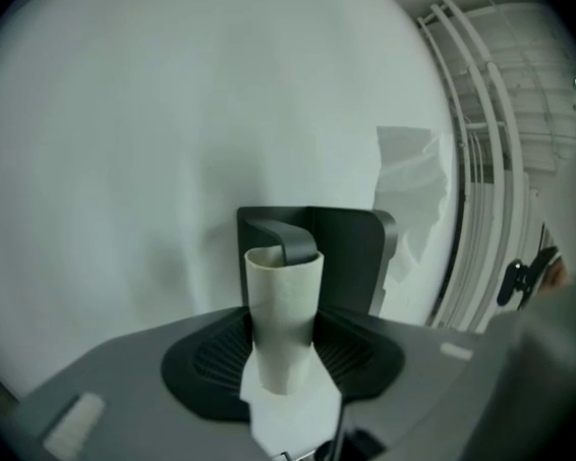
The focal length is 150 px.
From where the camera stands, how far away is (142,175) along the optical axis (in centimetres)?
9.0

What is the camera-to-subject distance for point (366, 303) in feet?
0.337

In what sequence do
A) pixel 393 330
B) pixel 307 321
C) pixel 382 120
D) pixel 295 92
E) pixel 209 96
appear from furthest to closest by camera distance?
pixel 382 120, pixel 295 92, pixel 209 96, pixel 307 321, pixel 393 330

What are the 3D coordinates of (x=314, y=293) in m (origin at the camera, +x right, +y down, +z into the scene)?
(0.014, 0.032, 0.075)

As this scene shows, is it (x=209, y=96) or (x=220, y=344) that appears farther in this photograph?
(x=209, y=96)

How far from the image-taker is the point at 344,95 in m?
0.166

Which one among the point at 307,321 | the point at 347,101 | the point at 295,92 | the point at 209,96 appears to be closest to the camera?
the point at 307,321

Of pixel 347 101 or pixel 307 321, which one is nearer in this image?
pixel 307 321

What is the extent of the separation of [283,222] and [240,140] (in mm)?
86

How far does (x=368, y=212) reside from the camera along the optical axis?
0.099 m

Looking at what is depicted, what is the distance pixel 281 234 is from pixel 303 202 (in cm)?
8.1

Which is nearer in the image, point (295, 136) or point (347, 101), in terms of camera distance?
point (295, 136)

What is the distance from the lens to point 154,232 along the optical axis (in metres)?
0.100

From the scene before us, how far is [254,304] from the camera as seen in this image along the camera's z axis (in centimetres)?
7.3

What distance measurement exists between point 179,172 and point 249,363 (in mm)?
236

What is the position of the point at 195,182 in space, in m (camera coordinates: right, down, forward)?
(-0.076, -0.040, 0.111)

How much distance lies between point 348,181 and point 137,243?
9.12 inches

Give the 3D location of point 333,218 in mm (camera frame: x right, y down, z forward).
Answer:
(39, -10, 129)

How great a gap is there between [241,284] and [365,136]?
9.96 inches

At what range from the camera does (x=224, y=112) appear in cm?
11.0

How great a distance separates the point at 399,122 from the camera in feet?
0.784

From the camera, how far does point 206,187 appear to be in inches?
4.54

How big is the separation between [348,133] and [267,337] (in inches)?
9.06
